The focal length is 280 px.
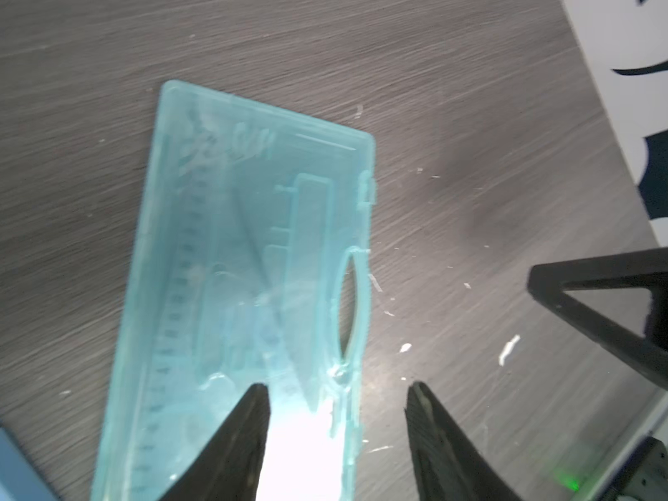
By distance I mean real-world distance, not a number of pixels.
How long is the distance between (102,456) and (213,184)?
0.550 feet

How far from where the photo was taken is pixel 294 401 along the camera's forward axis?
203 mm

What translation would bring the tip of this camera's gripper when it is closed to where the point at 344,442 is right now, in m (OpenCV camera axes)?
(0.009, 0.085, 0.116)

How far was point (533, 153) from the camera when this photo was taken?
31.0 cm

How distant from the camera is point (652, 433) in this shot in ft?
1.078

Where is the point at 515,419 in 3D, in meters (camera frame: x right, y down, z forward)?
(0.169, 0.148, 0.268)

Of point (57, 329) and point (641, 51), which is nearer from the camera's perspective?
point (57, 329)

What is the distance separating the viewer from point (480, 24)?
302mm

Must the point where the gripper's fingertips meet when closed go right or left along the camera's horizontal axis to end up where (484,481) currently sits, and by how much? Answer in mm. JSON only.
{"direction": "right", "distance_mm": 33}

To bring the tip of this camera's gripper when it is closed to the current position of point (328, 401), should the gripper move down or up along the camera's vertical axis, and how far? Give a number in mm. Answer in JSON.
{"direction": "down", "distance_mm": 57}

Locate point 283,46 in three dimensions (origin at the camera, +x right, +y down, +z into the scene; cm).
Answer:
(-4.1, -15.5, 22.3)

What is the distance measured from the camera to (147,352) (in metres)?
0.176

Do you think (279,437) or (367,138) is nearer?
(279,437)

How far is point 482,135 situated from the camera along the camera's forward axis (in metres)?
0.287

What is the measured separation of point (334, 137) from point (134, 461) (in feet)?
0.799

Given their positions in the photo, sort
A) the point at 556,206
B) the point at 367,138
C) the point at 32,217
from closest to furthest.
the point at 32,217 → the point at 367,138 → the point at 556,206

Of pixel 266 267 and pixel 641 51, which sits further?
pixel 641 51

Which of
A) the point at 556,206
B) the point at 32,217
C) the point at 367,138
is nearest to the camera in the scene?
the point at 32,217

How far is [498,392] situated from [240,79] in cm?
33.6

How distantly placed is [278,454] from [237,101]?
0.238m

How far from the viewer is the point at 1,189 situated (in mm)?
157

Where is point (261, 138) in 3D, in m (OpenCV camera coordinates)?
(-0.055, -0.080, 0.209)

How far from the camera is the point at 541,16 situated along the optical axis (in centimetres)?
34.0

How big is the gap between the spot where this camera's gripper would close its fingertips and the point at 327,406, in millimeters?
128

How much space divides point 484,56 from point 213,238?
32.7 cm

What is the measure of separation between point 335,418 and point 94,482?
0.486ft

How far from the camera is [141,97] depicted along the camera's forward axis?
0.607 feet
